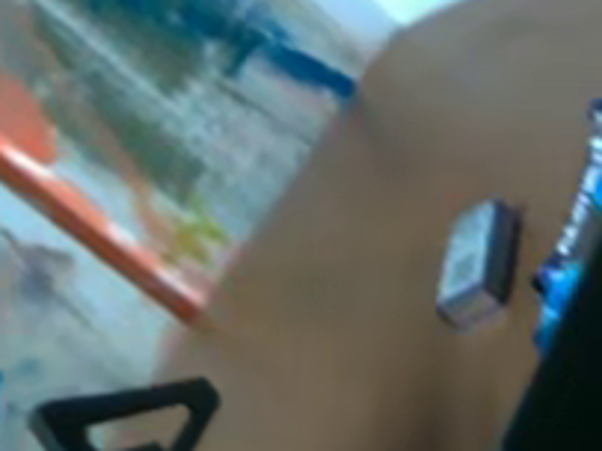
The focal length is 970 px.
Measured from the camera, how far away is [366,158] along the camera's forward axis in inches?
36.10

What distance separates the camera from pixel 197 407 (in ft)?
1.44

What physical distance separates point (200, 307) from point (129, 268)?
0.282 feet

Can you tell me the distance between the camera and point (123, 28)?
105.2cm

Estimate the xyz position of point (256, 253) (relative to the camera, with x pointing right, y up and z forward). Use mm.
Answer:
(-40, -26, 994)

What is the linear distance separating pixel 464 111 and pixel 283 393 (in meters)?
0.27

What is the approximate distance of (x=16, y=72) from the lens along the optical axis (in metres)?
1.01

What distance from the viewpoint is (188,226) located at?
3.511ft

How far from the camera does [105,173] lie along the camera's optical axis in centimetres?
104.0

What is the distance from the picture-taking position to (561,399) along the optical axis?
355 mm

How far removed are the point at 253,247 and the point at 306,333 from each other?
10.65 inches

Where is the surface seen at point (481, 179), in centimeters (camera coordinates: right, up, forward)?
(13.2, 3.3, 68.6)

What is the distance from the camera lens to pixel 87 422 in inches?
15.79

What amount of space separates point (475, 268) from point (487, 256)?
0.01 m

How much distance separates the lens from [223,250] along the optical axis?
1.08 metres

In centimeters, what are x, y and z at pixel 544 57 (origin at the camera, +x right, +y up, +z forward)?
(19.3, 13.2, 73.3)

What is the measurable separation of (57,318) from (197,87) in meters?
0.28

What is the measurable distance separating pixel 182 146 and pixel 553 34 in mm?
466
